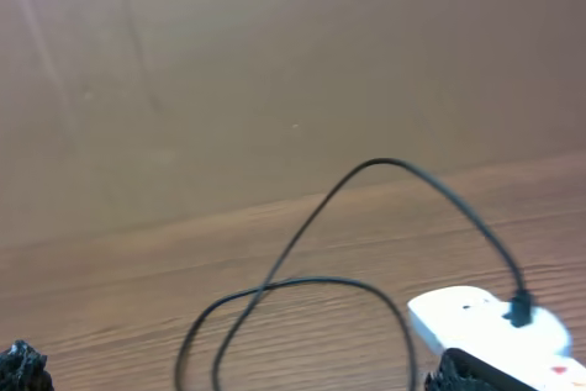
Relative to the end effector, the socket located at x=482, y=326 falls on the right.
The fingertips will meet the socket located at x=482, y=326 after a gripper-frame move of 15.3 cm right, 9.7 cm down and 13.4 cm forward.
